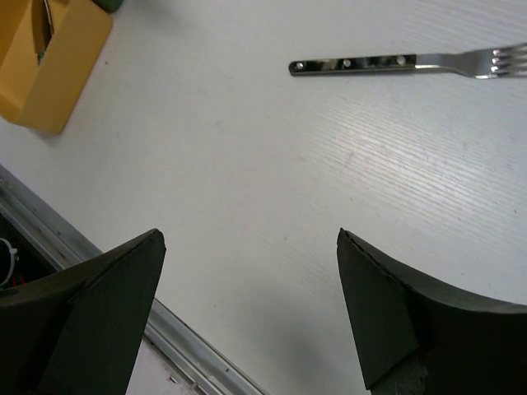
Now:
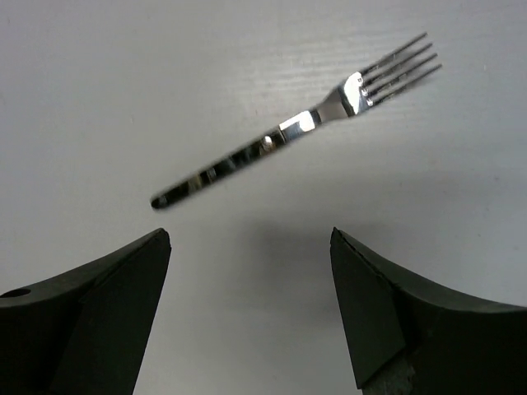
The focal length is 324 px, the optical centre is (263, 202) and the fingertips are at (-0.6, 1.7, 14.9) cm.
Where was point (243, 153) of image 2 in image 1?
[378, 59]
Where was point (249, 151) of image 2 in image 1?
[384, 60]
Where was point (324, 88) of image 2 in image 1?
[466, 45]
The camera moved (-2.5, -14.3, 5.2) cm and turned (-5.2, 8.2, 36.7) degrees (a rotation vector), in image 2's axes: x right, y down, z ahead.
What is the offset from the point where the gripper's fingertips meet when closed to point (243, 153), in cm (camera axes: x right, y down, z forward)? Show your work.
In image 1: (378, 59)
Lens distortion: small
Without the rotation = (378, 59) rotated by (5.2, -8.2, -36.7) degrees = (216, -1)
Parallax in y = -1 - 153 = -154 px
Pixels from centre = -1 - 202 = -203 px
Depth = (focal length · move down - pixels from centre · move ahead) / parallax = (324 · (-14.3) - (-203) · 5.2) / (-154) = (-4633.2 - (-1055.6)) / (-154) = -3577.6 / (-154) = 23.2 cm
Right of the camera = (x - centre x) · depth / focal length = (243 - 263) · 23.2 / 324 = -1.4 cm
Down from the camera = (y - centre y) · depth / focal length = (153 - 202) · 23.2 / 324 = -3.5 cm
Offset = (right, down, depth) - fingertips = (-1.4, -3.5, 23.2) - (-0.6, 1.7, 14.9) = (-0.8, -5.2, 8.3) cm
Is that point where the fingertips would close? no
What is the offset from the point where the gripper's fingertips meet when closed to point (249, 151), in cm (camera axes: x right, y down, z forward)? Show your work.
In image 1: (384, 60)
Lens distortion: small
Without the rotation = (384, 60) rotated by (5.2, -8.2, -36.7) degrees = (222, -3)
Parallax in y = -3 - 151 = -154 px
Pixels from centre = -3 - 202 = -205 px
Depth = (focal length · move down - pixels from centre · move ahead) / parallax = (324 · (-14.3) - (-205) · 5.2) / (-154) = (-4633.2 - (-1066)) / (-154) = -3567.2 / (-154) = 23.2 cm
Right of the camera = (x - centre x) · depth / focal length = (249 - 263) · 23.2 / 324 = -1.0 cm
Down from the camera = (y - centre y) · depth / focal length = (151 - 202) · 23.2 / 324 = -3.7 cm
Offset = (right, down, depth) - fingertips = (-1.0, -3.7, 23.2) - (-0.6, 1.7, 14.9) = (-0.4, -5.4, 8.3) cm
Is that point where the fingertips would close? no
